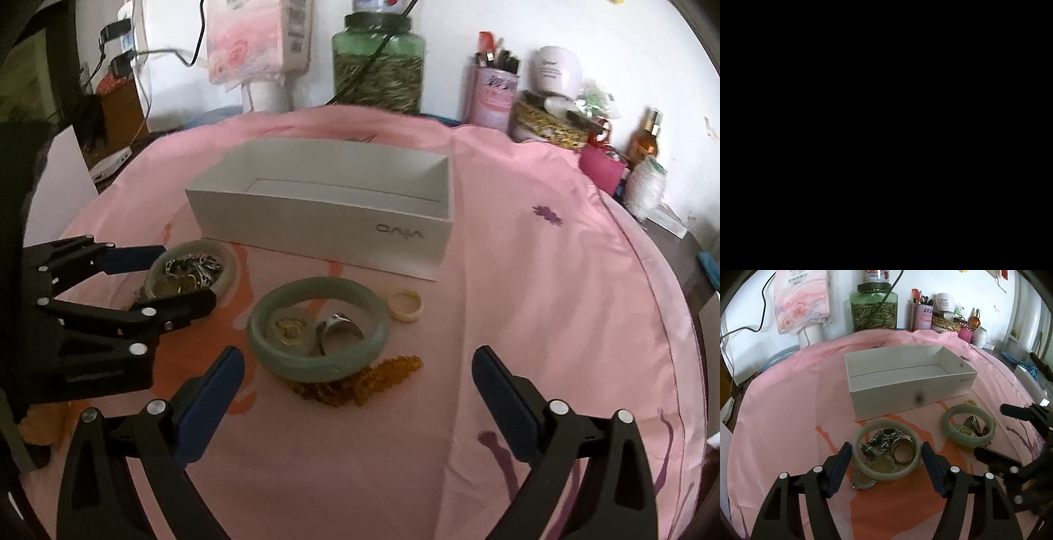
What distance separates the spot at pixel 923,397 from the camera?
The depth is 6.1 inches.

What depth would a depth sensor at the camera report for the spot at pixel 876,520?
The camera is 3.2 inches from the spot at pixel 876,520.

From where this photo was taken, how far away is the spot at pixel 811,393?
Estimated at 7.0 inches.

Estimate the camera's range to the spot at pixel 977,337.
About 13.9 inches from the camera.

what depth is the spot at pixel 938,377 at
That's 5.4 inches.

